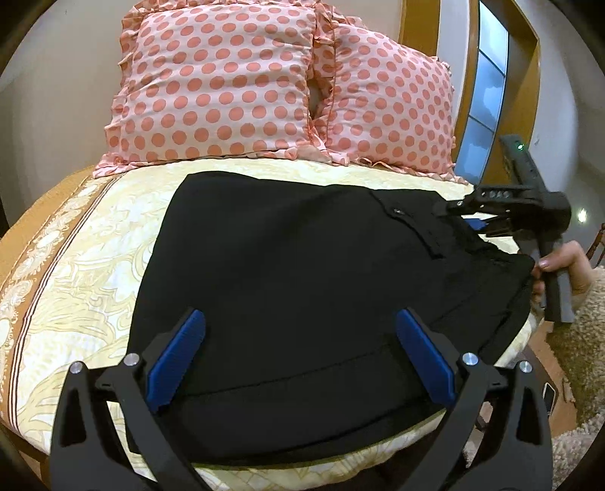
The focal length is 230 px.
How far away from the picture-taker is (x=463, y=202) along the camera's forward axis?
20.7 cm

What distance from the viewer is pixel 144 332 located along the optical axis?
99 mm

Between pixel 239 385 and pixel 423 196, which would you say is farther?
pixel 423 196

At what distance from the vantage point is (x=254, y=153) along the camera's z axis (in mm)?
427

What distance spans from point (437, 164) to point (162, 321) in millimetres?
664

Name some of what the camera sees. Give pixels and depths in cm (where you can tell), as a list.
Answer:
- buttoned back pocket [401,215]: 21.7 cm
- cream patterned bed [87,287]

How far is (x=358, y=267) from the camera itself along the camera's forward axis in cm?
16.1

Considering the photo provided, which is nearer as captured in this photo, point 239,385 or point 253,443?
point 253,443

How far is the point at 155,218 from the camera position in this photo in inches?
8.54

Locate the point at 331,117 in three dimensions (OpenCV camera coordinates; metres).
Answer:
(0.070, -0.308, 0.487)

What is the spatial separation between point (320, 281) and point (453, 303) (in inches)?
4.12

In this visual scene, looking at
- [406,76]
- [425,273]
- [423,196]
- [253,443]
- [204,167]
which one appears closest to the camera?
[253,443]

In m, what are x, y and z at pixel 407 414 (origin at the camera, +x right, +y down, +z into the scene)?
(0.051, 0.082, 0.083)

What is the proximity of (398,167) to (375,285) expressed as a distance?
0.474 metres

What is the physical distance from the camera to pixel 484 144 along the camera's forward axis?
4.062 ft

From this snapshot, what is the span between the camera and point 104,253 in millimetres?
161

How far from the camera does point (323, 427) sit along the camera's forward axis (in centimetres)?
7.8

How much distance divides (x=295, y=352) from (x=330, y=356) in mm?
18
